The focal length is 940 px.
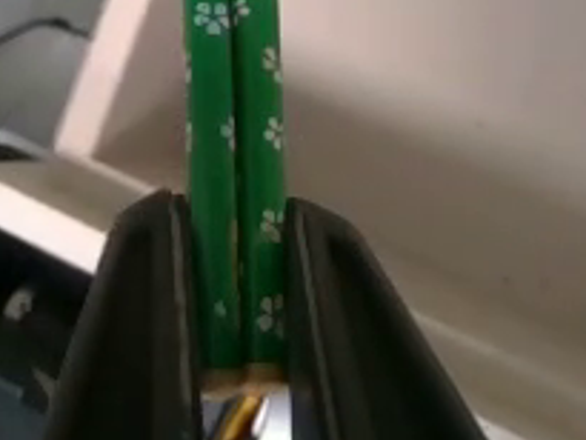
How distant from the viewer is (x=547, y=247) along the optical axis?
1.654ft

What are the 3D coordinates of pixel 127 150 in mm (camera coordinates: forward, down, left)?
(425, -32, 77)

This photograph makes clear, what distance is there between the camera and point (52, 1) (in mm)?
926

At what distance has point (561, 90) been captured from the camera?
1.625 ft

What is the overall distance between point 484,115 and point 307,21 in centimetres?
10.5

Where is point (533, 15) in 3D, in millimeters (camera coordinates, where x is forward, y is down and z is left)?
(494, -102, -117)

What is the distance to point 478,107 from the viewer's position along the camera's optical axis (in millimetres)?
503

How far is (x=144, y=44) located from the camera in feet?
1.296

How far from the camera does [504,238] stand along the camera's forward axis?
50.8 cm

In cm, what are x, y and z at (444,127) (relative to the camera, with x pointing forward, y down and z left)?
(50.7, -4.8, -7.6)

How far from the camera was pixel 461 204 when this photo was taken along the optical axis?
510 millimetres

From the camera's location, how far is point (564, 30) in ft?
1.614

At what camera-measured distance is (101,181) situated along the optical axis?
38.7cm
